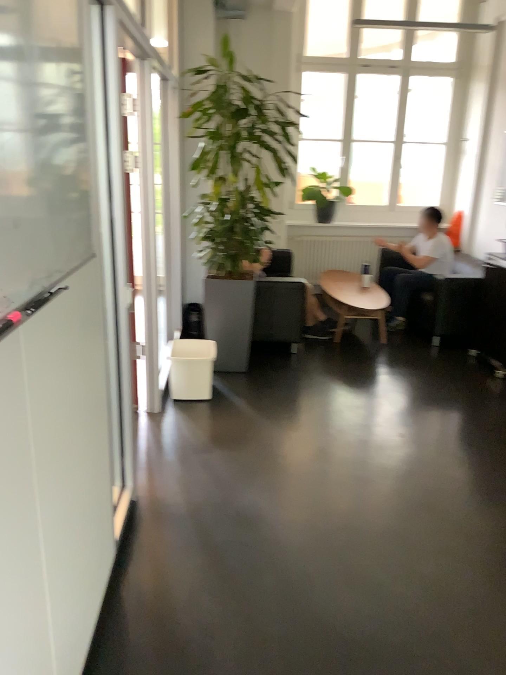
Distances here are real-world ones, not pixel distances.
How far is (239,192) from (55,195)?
2843 mm

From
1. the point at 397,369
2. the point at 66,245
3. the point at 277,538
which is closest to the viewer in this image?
the point at 66,245

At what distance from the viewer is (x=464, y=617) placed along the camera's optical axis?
207 cm

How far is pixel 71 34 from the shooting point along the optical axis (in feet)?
4.27

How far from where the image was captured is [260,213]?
13.4ft

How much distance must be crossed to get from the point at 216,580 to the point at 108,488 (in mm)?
575

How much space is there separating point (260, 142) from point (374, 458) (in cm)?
221

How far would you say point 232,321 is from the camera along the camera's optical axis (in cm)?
427

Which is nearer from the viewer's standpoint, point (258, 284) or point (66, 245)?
point (66, 245)

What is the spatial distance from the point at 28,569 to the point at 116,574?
978 millimetres

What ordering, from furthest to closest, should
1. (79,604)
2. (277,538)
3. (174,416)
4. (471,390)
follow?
(471,390) > (174,416) > (277,538) > (79,604)

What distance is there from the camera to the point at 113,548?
6.74ft

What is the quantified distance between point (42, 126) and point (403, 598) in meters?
2.02

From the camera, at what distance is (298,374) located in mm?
4363

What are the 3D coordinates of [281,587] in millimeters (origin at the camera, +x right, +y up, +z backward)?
(117, -1002, -2182)

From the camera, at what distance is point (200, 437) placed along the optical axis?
3.35 m

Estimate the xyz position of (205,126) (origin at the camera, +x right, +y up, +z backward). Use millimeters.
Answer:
(-322, 1413, -3900)

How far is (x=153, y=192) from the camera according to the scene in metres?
3.27

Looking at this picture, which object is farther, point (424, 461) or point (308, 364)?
point (308, 364)

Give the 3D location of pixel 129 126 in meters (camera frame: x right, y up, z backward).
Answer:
(-0.60, 0.99, -2.72)

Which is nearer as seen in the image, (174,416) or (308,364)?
(174,416)

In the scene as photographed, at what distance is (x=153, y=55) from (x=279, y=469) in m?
2.34

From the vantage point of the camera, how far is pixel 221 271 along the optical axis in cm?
415
